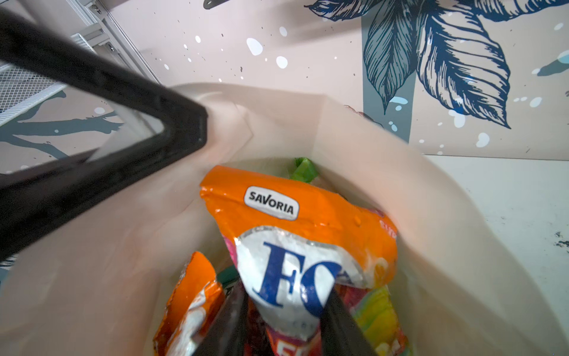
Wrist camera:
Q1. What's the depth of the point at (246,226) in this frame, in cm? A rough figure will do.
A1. About 8 cm from the camera.

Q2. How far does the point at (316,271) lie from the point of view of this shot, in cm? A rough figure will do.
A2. That's 7 cm.

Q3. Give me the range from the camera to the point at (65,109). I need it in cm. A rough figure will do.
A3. Maybe 44 cm.

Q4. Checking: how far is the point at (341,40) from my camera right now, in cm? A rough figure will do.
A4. I'd say 34 cm.

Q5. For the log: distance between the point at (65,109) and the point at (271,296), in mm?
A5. About 622 mm, straight-line.

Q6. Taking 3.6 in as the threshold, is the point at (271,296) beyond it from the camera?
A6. No

